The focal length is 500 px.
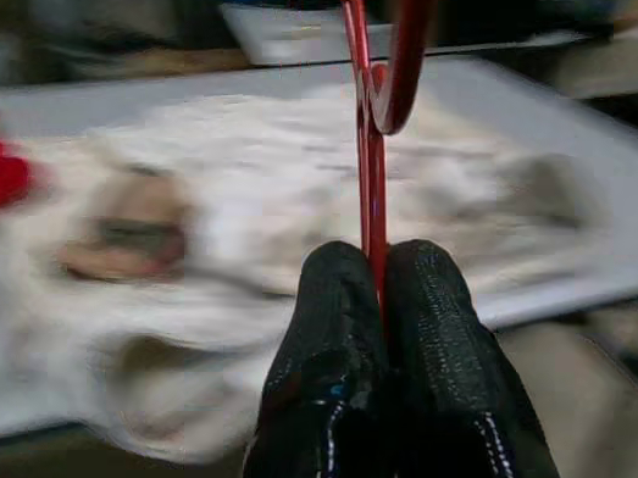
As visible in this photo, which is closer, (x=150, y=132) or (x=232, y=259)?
(x=232, y=259)

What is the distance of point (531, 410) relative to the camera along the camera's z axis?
61 millimetres

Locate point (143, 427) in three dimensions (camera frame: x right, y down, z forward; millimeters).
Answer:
(-95, 102, 272)

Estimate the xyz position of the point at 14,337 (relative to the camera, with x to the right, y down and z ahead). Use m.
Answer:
(-0.185, 0.060, 0.307)

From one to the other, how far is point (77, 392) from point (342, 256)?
221mm

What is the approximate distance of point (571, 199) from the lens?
1.249 feet

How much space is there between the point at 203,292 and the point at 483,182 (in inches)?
9.13

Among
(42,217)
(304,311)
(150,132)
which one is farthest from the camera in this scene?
(150,132)

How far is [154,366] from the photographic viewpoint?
28.2 cm

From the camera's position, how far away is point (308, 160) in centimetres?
51.1

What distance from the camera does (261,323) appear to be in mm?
318

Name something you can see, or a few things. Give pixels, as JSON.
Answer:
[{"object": "red hanger", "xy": [371, 90]}]

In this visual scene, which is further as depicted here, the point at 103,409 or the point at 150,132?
the point at 150,132

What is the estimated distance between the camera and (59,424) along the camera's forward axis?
10.71 inches

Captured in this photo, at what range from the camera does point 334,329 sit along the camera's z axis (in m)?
0.07

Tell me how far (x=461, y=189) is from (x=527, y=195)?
58 millimetres

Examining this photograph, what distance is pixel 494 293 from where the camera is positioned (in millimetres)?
358

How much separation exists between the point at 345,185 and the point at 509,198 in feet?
0.46
